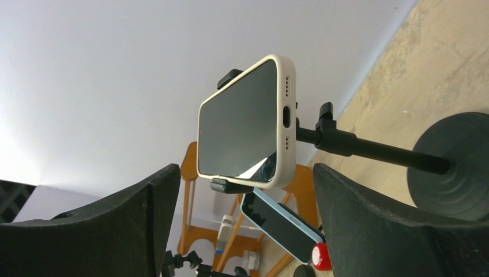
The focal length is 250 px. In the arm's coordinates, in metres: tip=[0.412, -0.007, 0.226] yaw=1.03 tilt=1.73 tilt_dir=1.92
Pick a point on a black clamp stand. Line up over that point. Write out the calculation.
Black clamp stand: at (445, 163)
Where the gripper would land: (249, 168)
Error right in the image ≈ 0.026 m
Error up in the image ≈ 0.079 m
Image right, in the arm's axes = (cos(yaw), sin(yaw)) = (cos(1.03), sin(1.03)) = (0.515, 0.857)
Image up, in the arm's axes = (-sin(yaw), cos(yaw)) = (-0.857, 0.515)
Move = error right · image right + error up · image up = 0.026 · (0.515, 0.857) + 0.079 · (-0.857, 0.515) = (-0.054, 0.063) m
Goal = tip + move = (0.412, -0.007) + (-0.054, 0.063) = (0.358, 0.056) m
Distance to move = √((-0.054)² + 0.063²) = 0.083 m
Already lined up (within 0.02 m)? 0.083 ≥ 0.02, so no
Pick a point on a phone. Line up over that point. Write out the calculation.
Phone: at (247, 115)
Where the gripper would land: (249, 168)
Error right in the image ≈ 0.030 m
Error up in the image ≈ 0.014 m
Image right, in the arm's axes = (cos(yaw), sin(yaw)) = (cos(1.03), sin(1.03)) = (0.515, 0.857)
Image up, in the arm's axes = (-sin(yaw), cos(yaw)) = (-0.857, 0.515)
Move = error right · image right + error up · image up = 0.030 · (0.515, 0.857) + 0.014 · (-0.857, 0.515) = (0.003, 0.033) m
Goal = tip + move = (0.412, -0.007) + (0.003, 0.033) = (0.415, 0.026) m
Distance to move = √(0.003² + 0.033²) = 0.033 m
Already lined up (within 0.02 m)? 0.033 ≥ 0.02, so no
